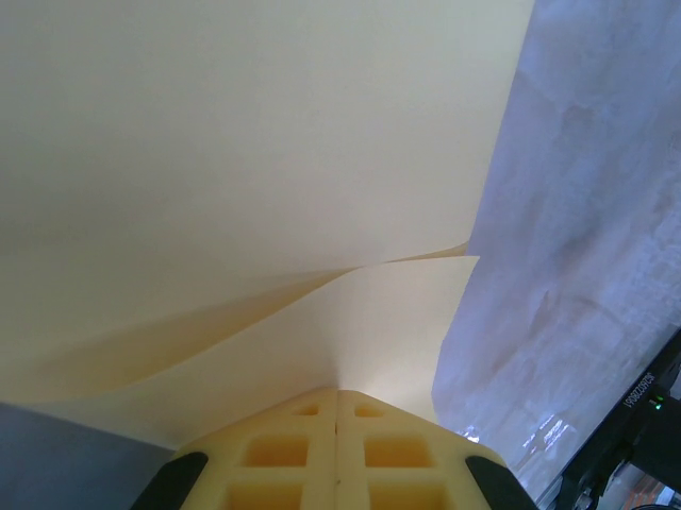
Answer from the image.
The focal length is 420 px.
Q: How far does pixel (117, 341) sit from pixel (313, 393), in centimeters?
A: 4.2 centimeters or so.
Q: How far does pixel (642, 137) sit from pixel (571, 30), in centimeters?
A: 7.5 centimeters or so.
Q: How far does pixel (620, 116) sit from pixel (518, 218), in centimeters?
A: 5.6 centimeters or so.
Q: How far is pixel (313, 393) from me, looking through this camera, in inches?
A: I'd say 3.4 inches.
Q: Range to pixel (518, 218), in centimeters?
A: Close to 11.6 centimeters.
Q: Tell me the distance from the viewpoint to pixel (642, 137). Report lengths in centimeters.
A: It's roughly 15.0 centimeters from the lens.
